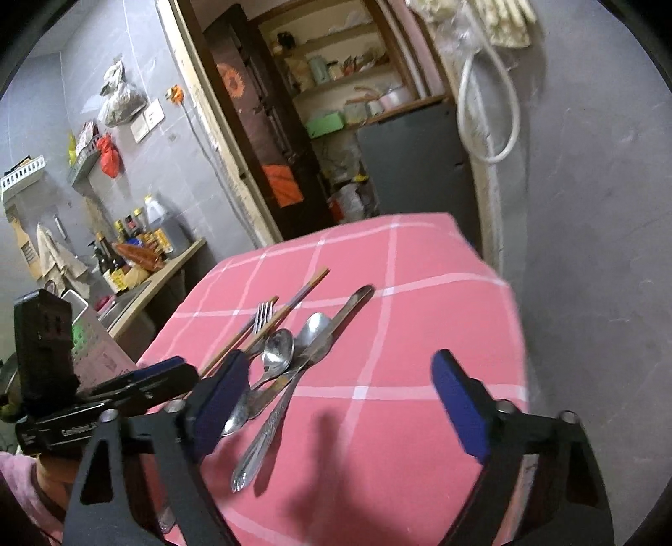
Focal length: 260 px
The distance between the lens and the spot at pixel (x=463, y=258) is 22.6 cm.
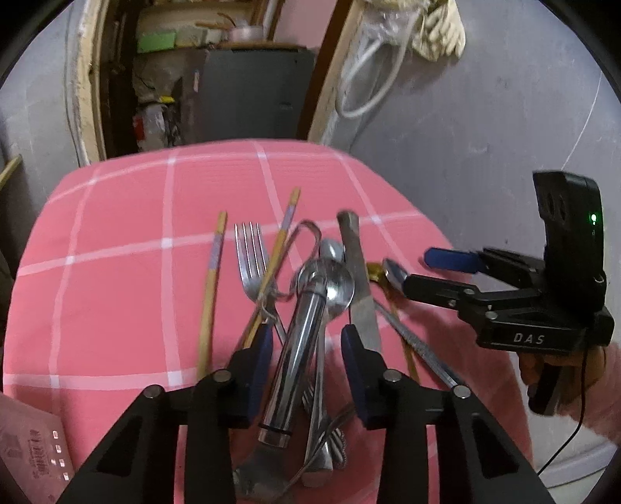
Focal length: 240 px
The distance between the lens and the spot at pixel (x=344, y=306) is 17.2 cm.
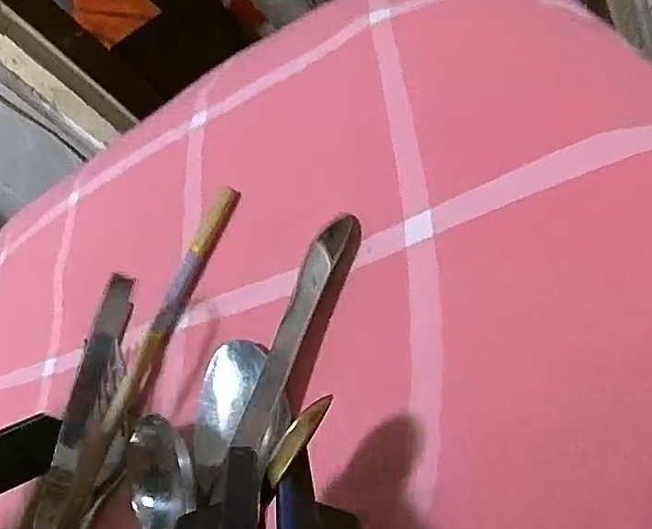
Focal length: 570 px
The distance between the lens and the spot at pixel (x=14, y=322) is 30.3 cm.
